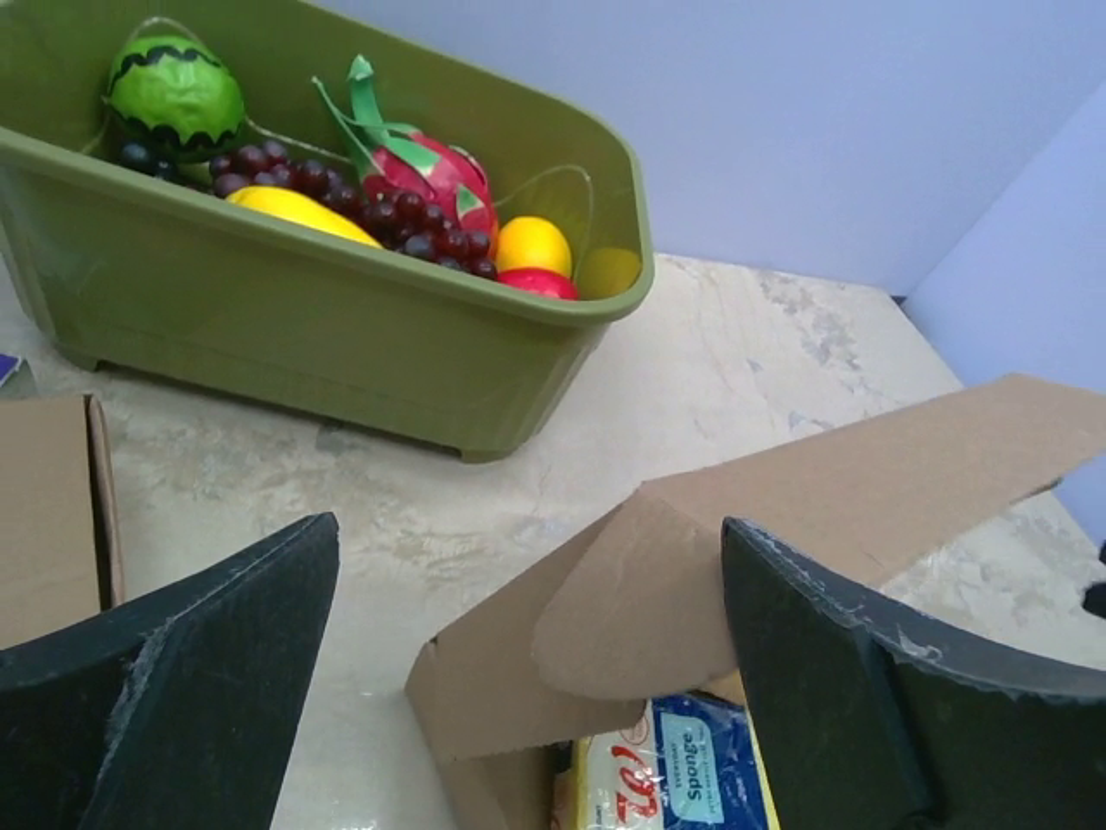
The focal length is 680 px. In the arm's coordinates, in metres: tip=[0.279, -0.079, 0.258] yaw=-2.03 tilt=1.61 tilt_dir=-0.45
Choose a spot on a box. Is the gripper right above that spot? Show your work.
Box: pixel (612, 623)
Where the gripper would land: (370, 819)
Offset right in the picture ≈ 0.027 m
Offset up in the picture ≈ -0.009 m, after correcting for the viewing angle (in raw pixels, the point is above the landing spot)
Picture right, in the arm's axes = (cos(yaw), sin(yaw)) = (cos(-2.03), sin(-2.03)) = (-0.443, -0.896)
Picture up, in the arm's axes = (-sin(yaw), cos(yaw)) = (0.896, -0.443)
Move = offset right × picture right + offset up × picture up = 0.027 × (-0.443, -0.896) + (-0.009) × (0.896, -0.443) = (-0.020, -0.020) m
Target = tip + move = (0.279, -0.079) + (-0.020, -0.020) = (0.259, -0.099) m
Distance to move = √((-0.020)² + (-0.020)²) = 0.028 m
Lined up (within 0.02 m)? 0.028 ≥ 0.02, so no
